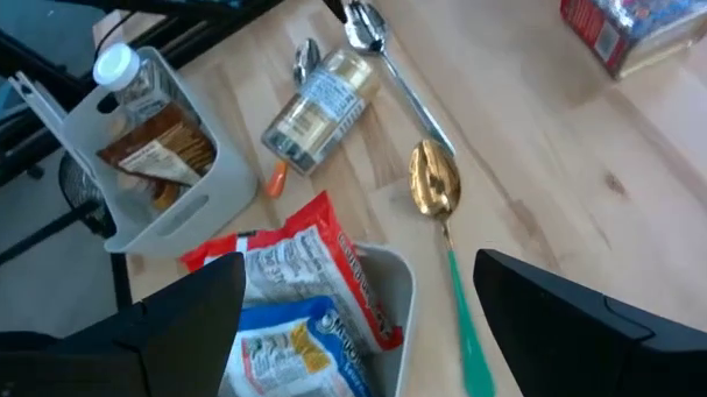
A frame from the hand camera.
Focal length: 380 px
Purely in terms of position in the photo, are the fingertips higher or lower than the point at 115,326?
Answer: Higher.
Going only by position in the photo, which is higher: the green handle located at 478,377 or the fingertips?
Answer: The fingertips.
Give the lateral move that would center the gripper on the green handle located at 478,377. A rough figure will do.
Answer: Right by 94 millimetres.
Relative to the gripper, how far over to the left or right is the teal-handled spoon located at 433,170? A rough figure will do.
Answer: Right by 70 millimetres.
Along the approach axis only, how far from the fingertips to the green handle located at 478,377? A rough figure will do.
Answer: 117 millimetres.
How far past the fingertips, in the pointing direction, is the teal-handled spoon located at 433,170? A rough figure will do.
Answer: 199 millimetres.
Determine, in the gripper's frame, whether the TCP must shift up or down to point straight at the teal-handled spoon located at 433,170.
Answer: Down.
